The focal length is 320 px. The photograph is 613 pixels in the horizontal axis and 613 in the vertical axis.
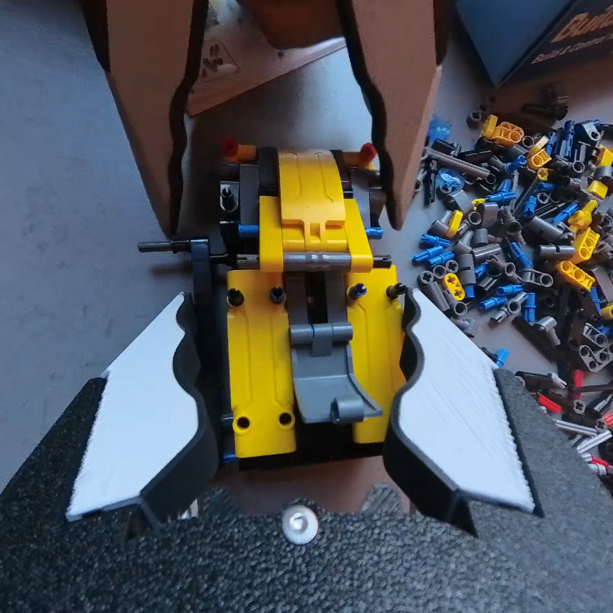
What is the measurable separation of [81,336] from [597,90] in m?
0.332

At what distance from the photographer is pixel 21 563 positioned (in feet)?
0.155

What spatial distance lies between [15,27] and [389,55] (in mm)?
192

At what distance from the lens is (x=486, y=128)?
0.614 ft

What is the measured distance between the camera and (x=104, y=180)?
0.522 ft

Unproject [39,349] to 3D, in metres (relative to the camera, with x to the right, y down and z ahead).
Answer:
(-0.122, 0.021, 0.141)

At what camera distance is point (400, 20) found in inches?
4.23

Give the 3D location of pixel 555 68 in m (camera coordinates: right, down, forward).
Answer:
(0.146, -0.138, 0.196)

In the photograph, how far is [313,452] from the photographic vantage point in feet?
0.416

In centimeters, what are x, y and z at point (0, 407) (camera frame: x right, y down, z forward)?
(-13.5, 4.6, 13.5)

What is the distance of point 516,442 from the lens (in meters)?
0.069

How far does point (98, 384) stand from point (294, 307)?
0.229 feet

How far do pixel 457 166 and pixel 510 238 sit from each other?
0.163ft

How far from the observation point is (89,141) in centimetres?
16.2

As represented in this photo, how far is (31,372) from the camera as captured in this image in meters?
0.139

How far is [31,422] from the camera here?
0.444ft
